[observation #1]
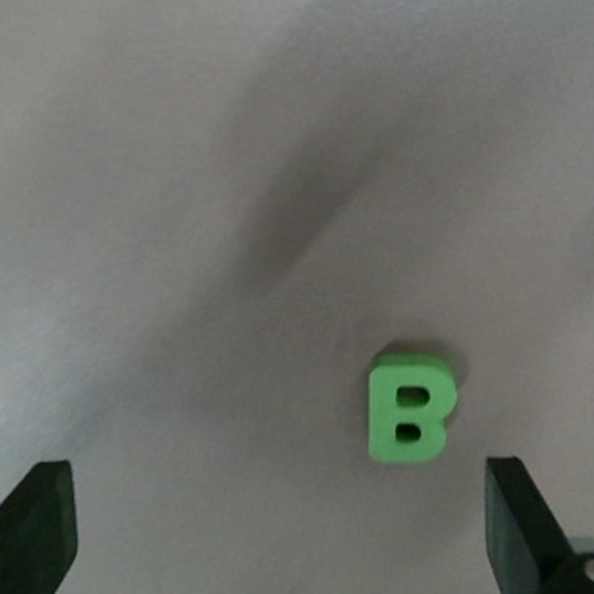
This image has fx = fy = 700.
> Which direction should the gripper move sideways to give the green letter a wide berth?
Left.
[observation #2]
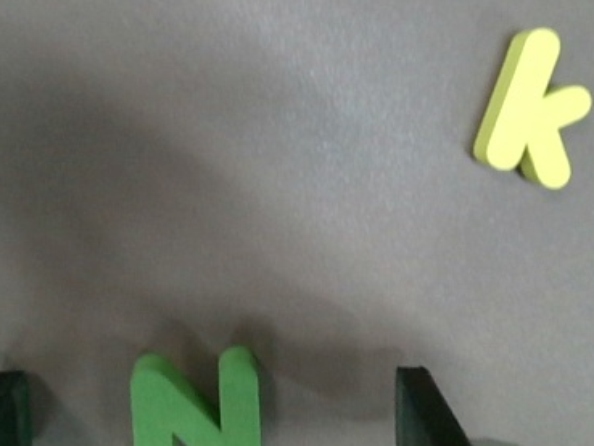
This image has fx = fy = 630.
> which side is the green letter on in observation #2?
Left.
